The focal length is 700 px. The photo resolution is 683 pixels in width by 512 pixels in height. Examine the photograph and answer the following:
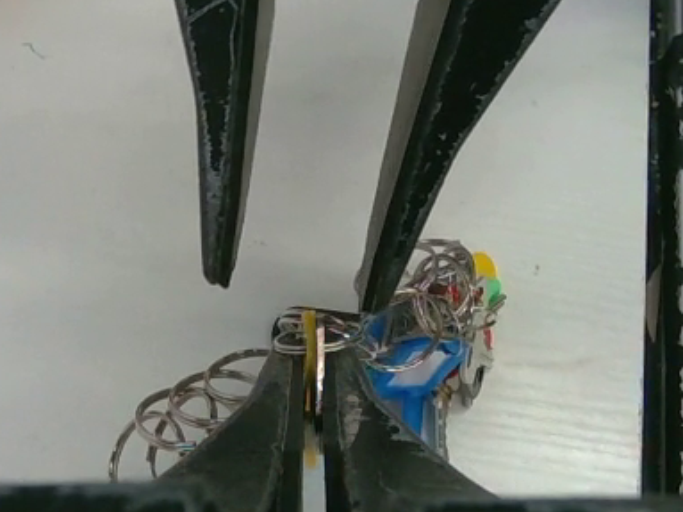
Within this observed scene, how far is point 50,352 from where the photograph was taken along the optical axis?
28.7 centimetres

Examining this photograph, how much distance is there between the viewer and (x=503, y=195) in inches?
12.11

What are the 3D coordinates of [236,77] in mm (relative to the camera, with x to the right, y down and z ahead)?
(-17, -29, 115)

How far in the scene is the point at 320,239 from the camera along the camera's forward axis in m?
0.303

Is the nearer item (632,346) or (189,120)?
(632,346)

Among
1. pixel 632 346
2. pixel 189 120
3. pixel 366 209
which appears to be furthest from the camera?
pixel 189 120

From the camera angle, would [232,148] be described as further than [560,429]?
No

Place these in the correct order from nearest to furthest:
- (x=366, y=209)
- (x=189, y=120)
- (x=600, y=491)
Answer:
1. (x=600, y=491)
2. (x=366, y=209)
3. (x=189, y=120)

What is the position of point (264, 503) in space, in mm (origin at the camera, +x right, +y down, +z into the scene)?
(-8, 25, 70)

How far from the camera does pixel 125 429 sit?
0.271 metres

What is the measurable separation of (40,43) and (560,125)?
0.870 ft

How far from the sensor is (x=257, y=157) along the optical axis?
322 mm

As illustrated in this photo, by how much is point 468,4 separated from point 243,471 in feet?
0.244

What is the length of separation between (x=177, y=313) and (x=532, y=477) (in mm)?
155

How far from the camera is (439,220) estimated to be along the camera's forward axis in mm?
303

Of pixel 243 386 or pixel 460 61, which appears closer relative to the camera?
pixel 460 61

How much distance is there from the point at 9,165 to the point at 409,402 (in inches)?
8.79

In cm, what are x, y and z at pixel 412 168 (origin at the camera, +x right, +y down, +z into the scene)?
(1.2, -1.5, 12.2)

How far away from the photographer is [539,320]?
0.928ft

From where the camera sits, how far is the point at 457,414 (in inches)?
10.56

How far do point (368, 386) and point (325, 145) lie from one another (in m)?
0.221

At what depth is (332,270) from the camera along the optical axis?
11.67 inches

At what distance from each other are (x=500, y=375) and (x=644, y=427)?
56 millimetres
